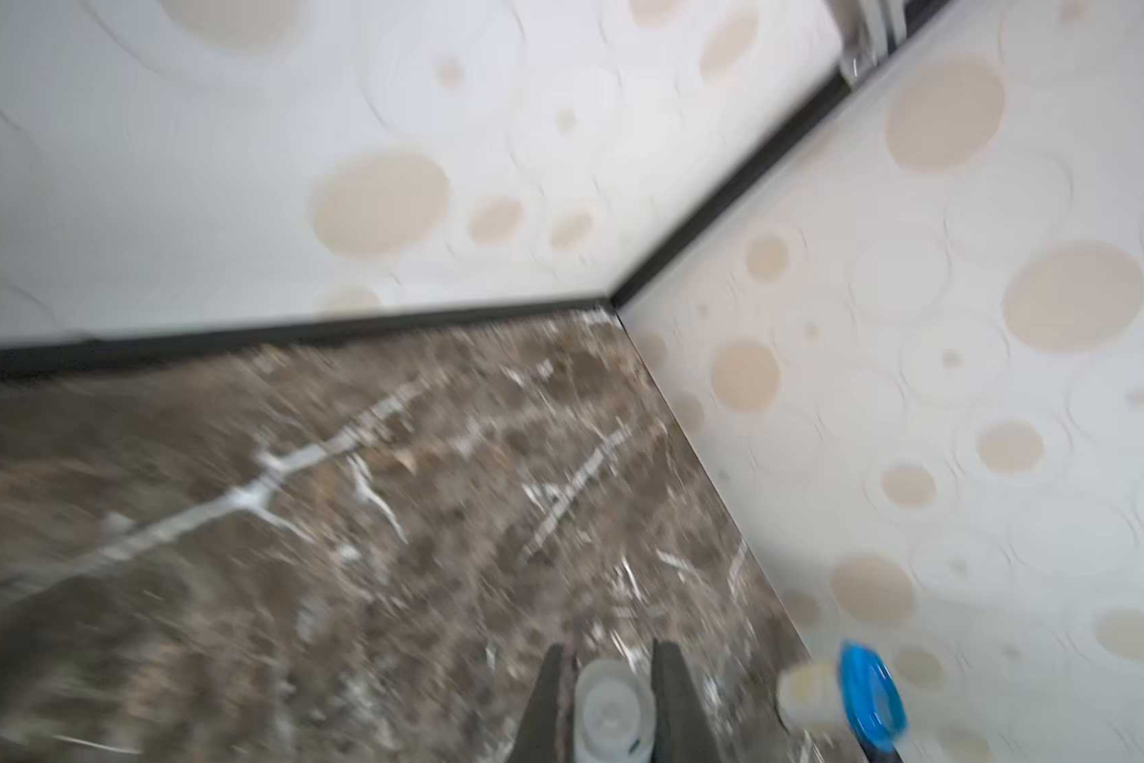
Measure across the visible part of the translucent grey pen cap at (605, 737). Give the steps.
Real span: about 1.2 cm
Edges: (573, 737), (654, 737)
Apparent span = 654 - 573 = 81 px
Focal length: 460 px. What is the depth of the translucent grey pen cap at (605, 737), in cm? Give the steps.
Depth = focal length * real span / apparent span = 460 * 1.2 / 81 = 6.8 cm
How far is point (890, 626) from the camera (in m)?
0.644
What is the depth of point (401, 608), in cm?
32.3
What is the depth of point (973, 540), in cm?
56.5
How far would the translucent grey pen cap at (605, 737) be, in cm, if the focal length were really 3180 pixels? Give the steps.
Depth = focal length * real span / apparent span = 3180 * 1.2 / 81 = 47.1 cm
